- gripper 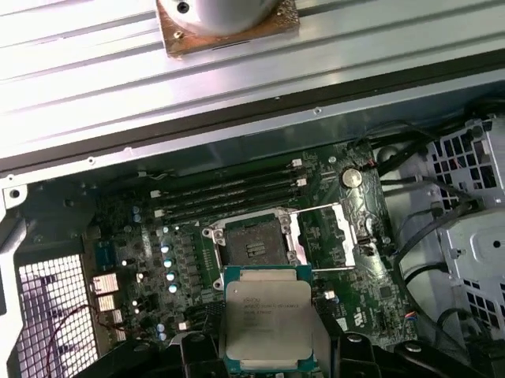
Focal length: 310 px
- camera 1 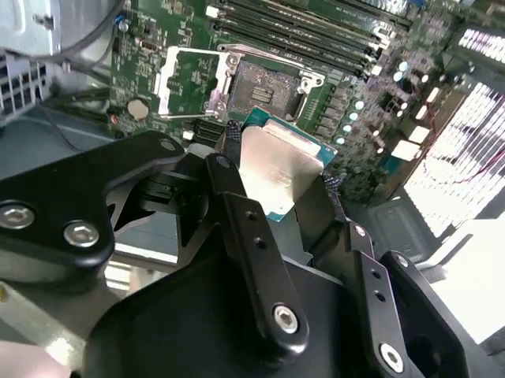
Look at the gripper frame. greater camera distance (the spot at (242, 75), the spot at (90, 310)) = The spot at (242, 75)
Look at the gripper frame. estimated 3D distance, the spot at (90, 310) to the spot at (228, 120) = 0.23 m
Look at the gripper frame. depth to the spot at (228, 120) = 0.18 m
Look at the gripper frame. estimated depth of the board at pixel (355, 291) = 0.32 m
